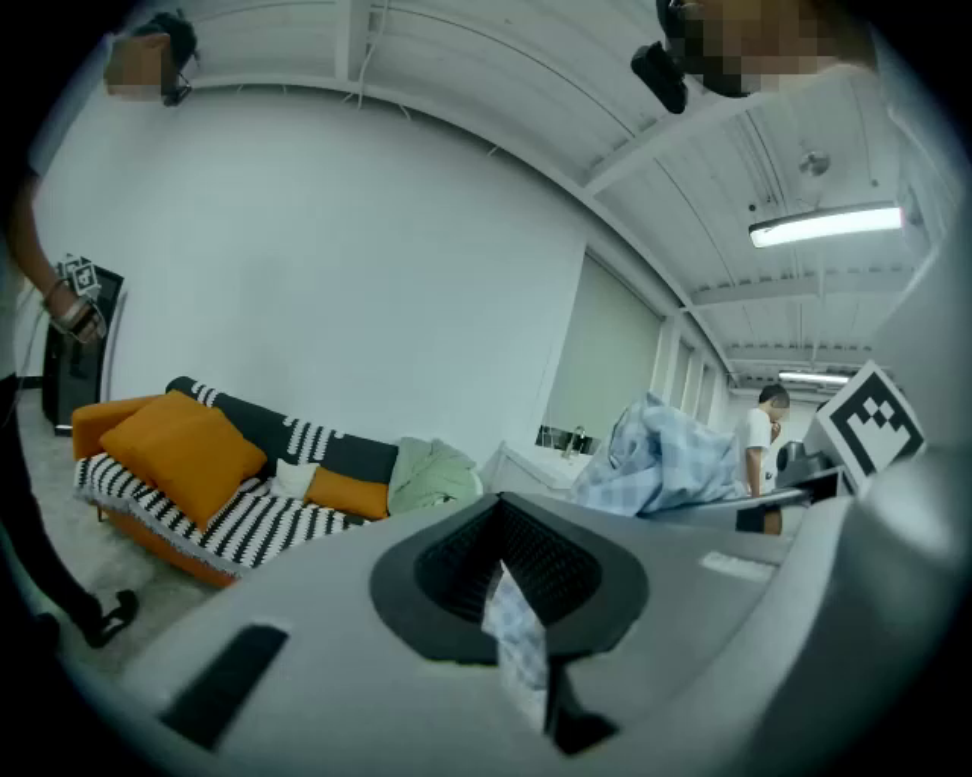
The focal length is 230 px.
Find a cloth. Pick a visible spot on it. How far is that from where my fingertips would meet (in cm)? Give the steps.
Where the fingertips would meet: at (505, 492), depth ≈ 11.0 cm
Cloth: at (430, 474), depth ≈ 100.1 cm
Ahead = object depth − fingertip depth = 100.1 − 11.0 = 89.1 cm
Right of the fingertips ≈ -28.1 cm
Down from the fingertips ≈ 35.0 cm
Total distance = √(ahead² + right² + down²) = √(89.1² + (-28.1)² + 35.0²) = 99.8 cm
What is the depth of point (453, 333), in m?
1.233
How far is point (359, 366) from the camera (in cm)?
105.6
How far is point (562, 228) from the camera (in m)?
1.486
